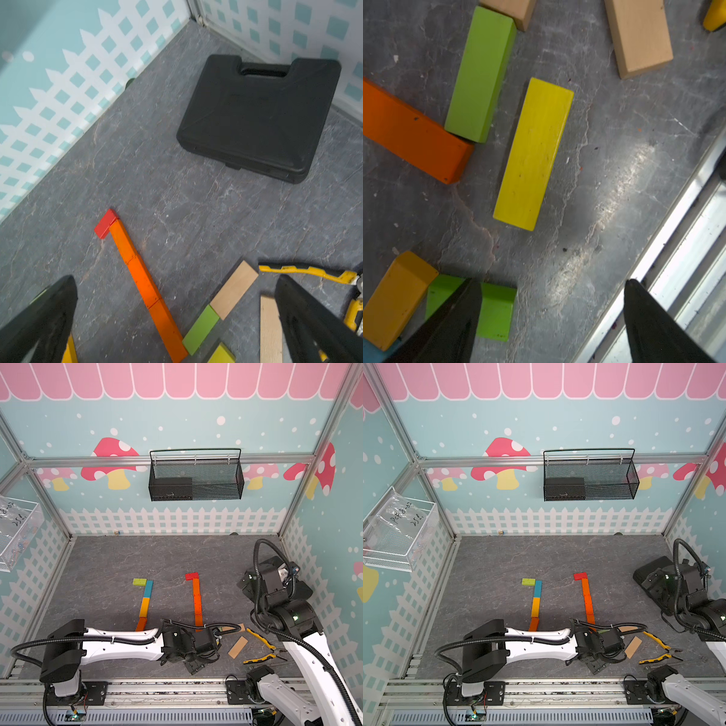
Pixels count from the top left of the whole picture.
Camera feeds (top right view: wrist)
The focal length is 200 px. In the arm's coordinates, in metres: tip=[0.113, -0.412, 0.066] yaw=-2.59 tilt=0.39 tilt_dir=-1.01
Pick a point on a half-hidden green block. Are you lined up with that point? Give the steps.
Half-hidden green block: at (496, 311)
Going straight down, the gripper lands at: (550, 243)
Error right in the image ≈ -0.037 m
Error up in the image ≈ -0.039 m
Image right, in the arm's axes = (cos(yaw), sin(yaw)) = (cos(-2.59), sin(-2.59)) = (-0.852, -0.524)
Image up, in the arm's axes = (-sin(yaw), cos(yaw)) = (0.524, -0.852)
Move = error right × image right + error up × image up = -0.037 × (-0.852, -0.524) + (-0.039) × (0.524, -0.852) = (0.011, 0.053) m
Target = tip + move = (0.113, -0.412) + (0.011, 0.053) = (0.124, -0.359) m
Distance to move = √(0.011² + 0.053²) = 0.054 m
Lined up (within 0.02 m)? 0.054 ≥ 0.02, so no
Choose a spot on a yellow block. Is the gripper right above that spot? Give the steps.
Yellow block: at (534, 153)
Going straight down, the gripper lands at: (550, 243)
Error right in the image ≈ -0.011 m
Error up in the image ≈ 0.061 m
Image right, in the arm's axes = (cos(yaw), sin(yaw)) = (cos(-2.59), sin(-2.59)) = (-0.852, -0.524)
Image up, in the arm's axes = (-sin(yaw), cos(yaw)) = (0.524, -0.852)
Move = error right × image right + error up × image up = -0.011 × (-0.852, -0.524) + 0.061 × (0.524, -0.852) = (0.041, -0.046) m
Target = tip + move = (0.113, -0.412) + (0.041, -0.046) = (0.154, -0.458) m
Distance to move = √(0.041² + (-0.046)²) = 0.062 m
Lined up (within 0.02 m)? 0.062 ≥ 0.02, so no
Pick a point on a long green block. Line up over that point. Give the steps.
Long green block: at (480, 74)
Going straight down, the gripper lands at: (550, 243)
Error right in the image ≈ -0.044 m
Error up in the image ≈ 0.107 m
Image right, in the arm's axes = (cos(yaw), sin(yaw)) = (cos(-2.59), sin(-2.59)) = (-0.852, -0.524)
Image up, in the arm's axes = (-sin(yaw), cos(yaw)) = (0.524, -0.852)
Move = error right × image right + error up × image up = -0.044 × (-0.852, -0.524) + 0.107 × (0.524, -0.852) = (0.094, -0.068) m
Target = tip + move = (0.113, -0.412) + (0.094, -0.068) = (0.207, -0.480) m
Distance to move = √(0.094² + (-0.068)²) = 0.116 m
Lined up before the move (within 0.02 m)? 0.116 ≥ 0.02, so no
